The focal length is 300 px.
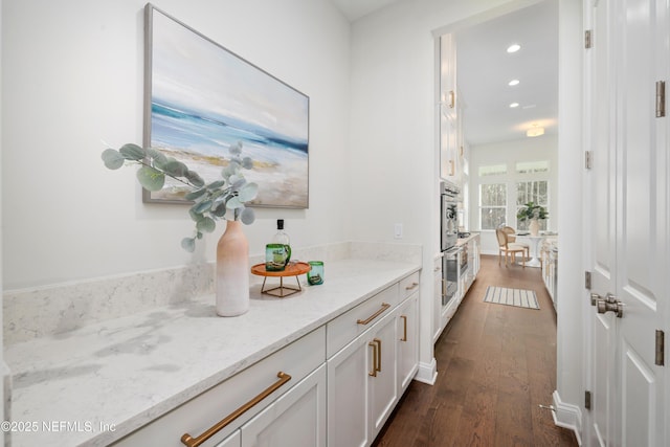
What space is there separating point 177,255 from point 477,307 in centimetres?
358

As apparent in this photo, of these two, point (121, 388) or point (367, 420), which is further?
point (367, 420)

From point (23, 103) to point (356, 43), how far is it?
2138 millimetres

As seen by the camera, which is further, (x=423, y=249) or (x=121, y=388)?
(x=423, y=249)

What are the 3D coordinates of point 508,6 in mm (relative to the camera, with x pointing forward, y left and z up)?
(1816, -1066, 1333)

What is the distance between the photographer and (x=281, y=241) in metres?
1.46

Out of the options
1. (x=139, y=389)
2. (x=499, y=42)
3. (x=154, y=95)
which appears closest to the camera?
(x=139, y=389)

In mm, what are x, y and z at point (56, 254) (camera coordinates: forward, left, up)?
(893, 844, -95)

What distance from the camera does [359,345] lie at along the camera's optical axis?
1264 millimetres

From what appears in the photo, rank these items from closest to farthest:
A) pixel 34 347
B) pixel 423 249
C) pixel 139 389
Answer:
pixel 139 389 < pixel 34 347 < pixel 423 249

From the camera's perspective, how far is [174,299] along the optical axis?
3.77 ft

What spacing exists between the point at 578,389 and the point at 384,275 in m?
1.24

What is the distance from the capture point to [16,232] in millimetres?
829

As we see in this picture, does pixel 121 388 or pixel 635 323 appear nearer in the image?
pixel 121 388

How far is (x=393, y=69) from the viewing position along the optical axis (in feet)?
7.09

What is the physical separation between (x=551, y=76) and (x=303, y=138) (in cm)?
414

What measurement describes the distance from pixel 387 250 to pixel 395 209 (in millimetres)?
303

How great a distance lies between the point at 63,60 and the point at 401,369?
201 cm

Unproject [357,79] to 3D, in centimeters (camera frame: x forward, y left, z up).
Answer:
(234, -18, 115)

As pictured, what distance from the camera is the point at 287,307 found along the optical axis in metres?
1.12

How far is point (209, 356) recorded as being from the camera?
739mm

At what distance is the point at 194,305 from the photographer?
1134mm

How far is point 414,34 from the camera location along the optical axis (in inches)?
82.1
